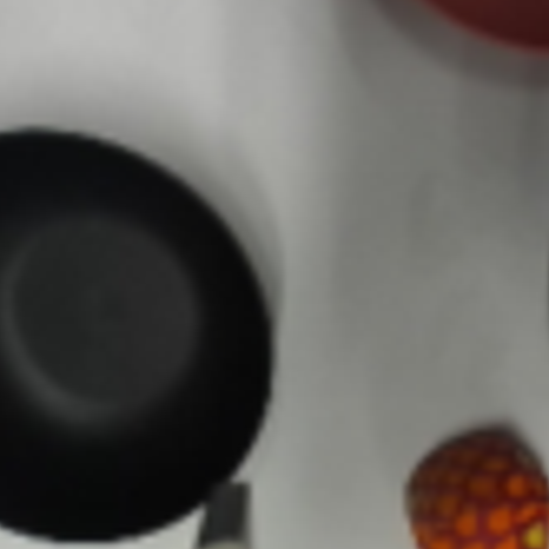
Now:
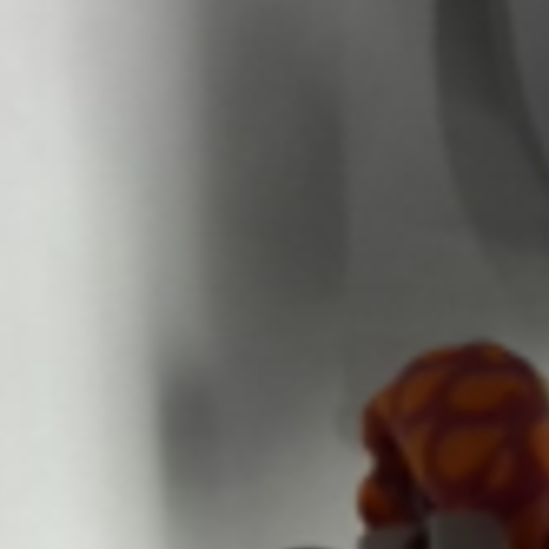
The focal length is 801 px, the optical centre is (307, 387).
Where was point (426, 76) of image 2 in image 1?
[533, 330]
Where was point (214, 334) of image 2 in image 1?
[405, 449]
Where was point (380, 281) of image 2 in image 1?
[497, 429]
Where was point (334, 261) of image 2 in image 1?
[473, 417]
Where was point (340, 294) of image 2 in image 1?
[475, 434]
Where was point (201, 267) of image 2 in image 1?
[402, 416]
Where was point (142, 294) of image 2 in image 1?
[369, 427]
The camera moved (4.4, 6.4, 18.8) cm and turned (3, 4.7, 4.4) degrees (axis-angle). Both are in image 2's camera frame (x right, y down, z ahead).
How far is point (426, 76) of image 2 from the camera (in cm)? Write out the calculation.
In image 1: (533, 330)
Lens distortion: small
With the camera's turn undone = (533, 330) rotated by (-3, -4.7, -4.4) degrees = (460, 358)
Disparity in y = 358 - 76 = 282 px
Pixels from centre = 358 - 387 = -29 px
Depth = (focal length · move down - pixels from centre · move ahead) / disparity = (801 · 6.4 - (-29) · 18.8) / 282 = (5126.4 - (-545.2)) / 282 = 5671.6 / 282 = 20.1 cm
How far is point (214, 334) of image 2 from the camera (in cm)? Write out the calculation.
In image 1: (405, 449)
Lens distortion: small
With the camera's turn undone = (405, 449) rotated by (-3, -4.7, -4.4) degrees = (345, 486)
Disparity in y = 486 - 334 = 152 px
Pixels from centre = 486 - 387 = 99 px
Depth = (focal length · move down - pixels from centre · move ahead) / disparity = (801 · 6.4 - 99 · 18.8) / 152 = (5126.4 - 1861.2) / 152 = 3265.2 / 152 = 21.5 cm
